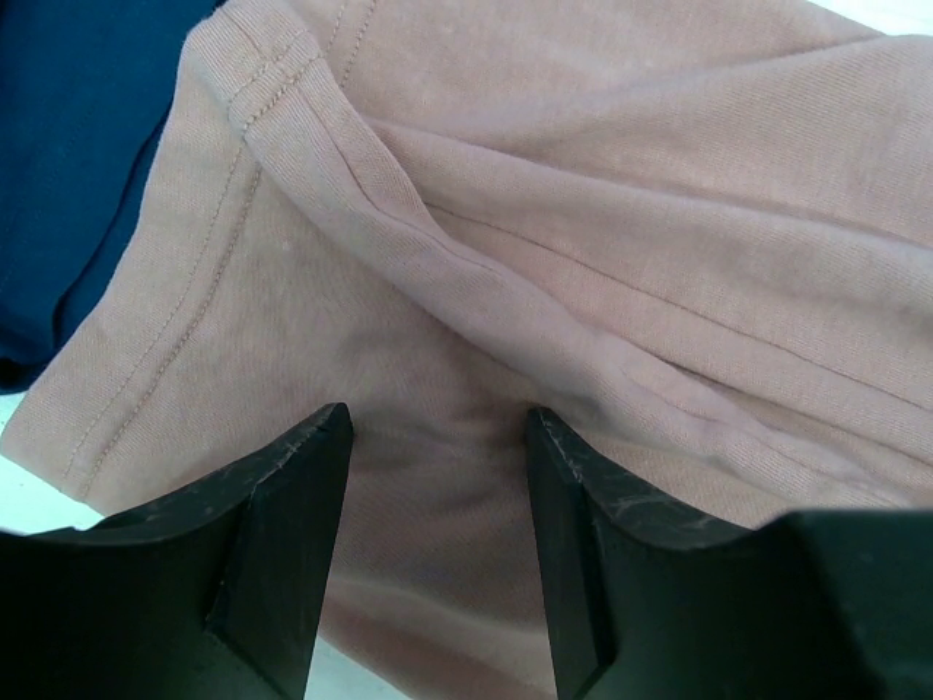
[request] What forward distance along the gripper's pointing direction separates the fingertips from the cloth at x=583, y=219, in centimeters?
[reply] 4.3 centimeters
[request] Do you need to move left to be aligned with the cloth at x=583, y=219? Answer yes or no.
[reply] no
